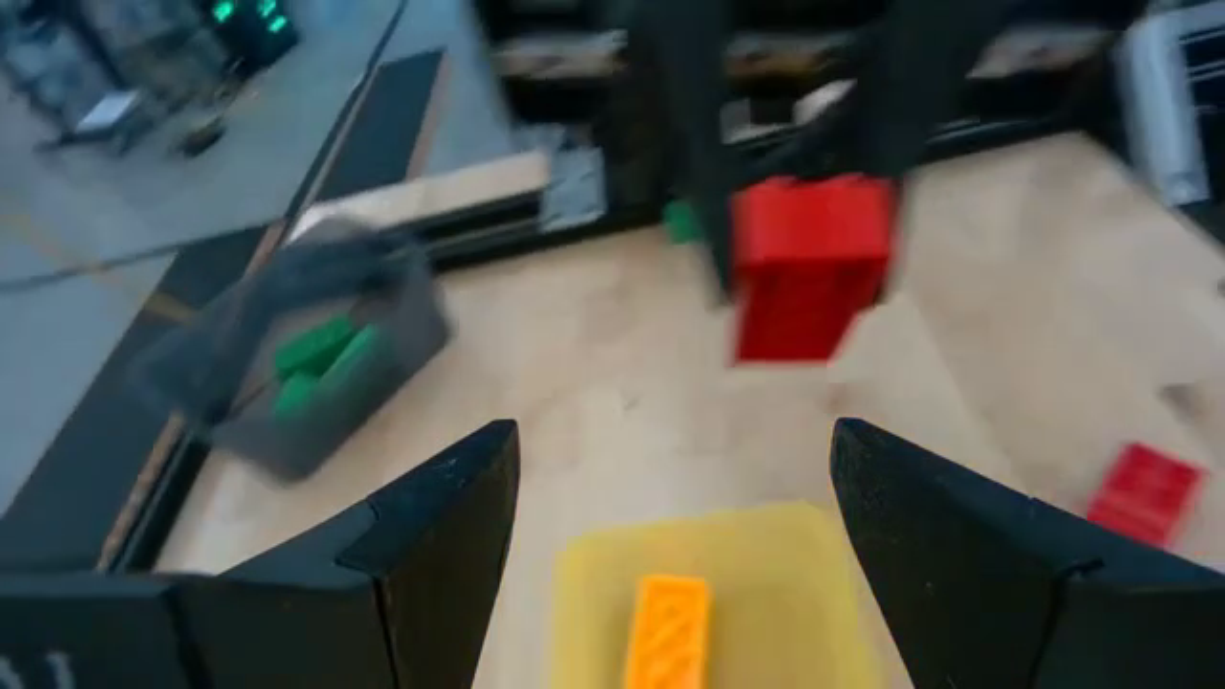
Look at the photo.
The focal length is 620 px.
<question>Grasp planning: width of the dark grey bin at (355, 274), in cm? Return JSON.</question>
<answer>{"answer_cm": 21.1}</answer>
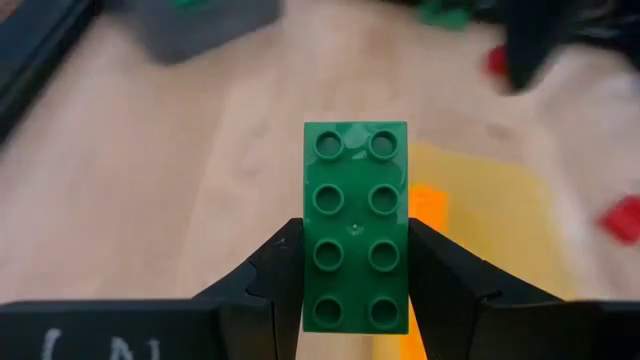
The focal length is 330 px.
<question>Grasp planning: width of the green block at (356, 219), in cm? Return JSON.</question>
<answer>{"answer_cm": 3.0}</answer>
